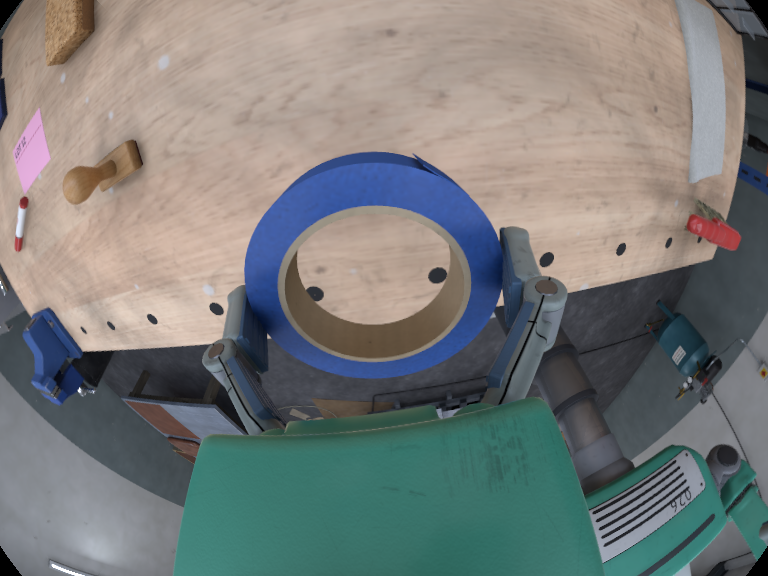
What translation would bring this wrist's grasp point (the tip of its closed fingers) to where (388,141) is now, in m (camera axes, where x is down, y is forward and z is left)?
(-0.103, 0.060, -0.008)

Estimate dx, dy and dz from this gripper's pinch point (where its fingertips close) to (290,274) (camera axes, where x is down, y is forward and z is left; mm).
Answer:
(-1, -8, 37)

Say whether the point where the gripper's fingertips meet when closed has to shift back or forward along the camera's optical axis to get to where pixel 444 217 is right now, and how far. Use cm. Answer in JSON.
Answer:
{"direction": "back", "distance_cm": 3.2}

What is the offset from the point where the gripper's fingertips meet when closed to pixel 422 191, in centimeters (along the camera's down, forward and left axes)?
(-2.7, -3.8, -1.8)

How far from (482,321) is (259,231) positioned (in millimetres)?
105

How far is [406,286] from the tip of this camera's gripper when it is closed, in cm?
14.2

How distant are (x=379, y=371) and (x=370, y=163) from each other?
0.345ft

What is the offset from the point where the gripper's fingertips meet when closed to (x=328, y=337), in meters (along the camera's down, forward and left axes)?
(0.030, 0.012, 0.023)

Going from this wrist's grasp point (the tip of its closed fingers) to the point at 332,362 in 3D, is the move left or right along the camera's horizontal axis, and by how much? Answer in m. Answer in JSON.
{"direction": "left", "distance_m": 0.022}

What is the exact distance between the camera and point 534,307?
75mm

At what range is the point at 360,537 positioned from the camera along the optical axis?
2.8 centimetres

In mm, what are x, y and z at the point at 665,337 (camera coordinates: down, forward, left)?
(412, 1445, -2343)

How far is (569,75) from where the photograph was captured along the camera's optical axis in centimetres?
14.7

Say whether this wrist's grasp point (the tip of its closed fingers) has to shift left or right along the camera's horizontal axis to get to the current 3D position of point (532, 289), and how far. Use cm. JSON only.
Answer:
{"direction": "right", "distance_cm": 5.2}

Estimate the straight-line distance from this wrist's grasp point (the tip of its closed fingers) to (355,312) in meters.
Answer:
0.161

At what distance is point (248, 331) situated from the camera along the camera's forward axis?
10.1 centimetres

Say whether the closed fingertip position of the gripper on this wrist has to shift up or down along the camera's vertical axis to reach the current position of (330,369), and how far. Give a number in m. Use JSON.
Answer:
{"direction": "down", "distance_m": 0.049}

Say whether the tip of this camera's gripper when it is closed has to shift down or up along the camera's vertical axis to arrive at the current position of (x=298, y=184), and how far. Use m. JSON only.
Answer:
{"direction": "up", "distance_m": 0.029}

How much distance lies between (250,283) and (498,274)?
104 mm

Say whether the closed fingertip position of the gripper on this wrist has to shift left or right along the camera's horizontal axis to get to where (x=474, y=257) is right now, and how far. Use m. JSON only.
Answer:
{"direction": "right", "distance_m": 0.041}
